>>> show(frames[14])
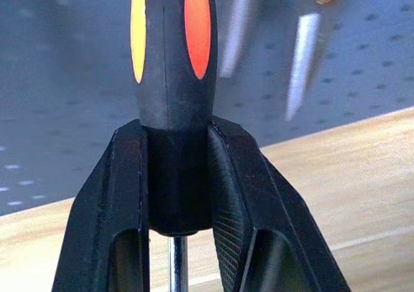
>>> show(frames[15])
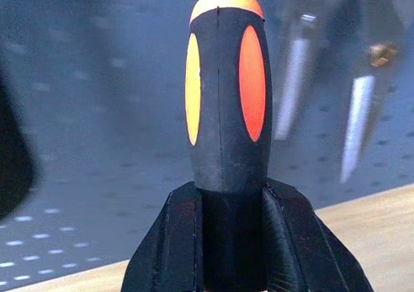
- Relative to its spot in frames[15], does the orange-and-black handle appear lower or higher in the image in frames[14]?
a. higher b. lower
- a
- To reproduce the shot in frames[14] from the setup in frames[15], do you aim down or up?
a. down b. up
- a
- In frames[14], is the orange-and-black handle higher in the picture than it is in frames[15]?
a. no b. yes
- b
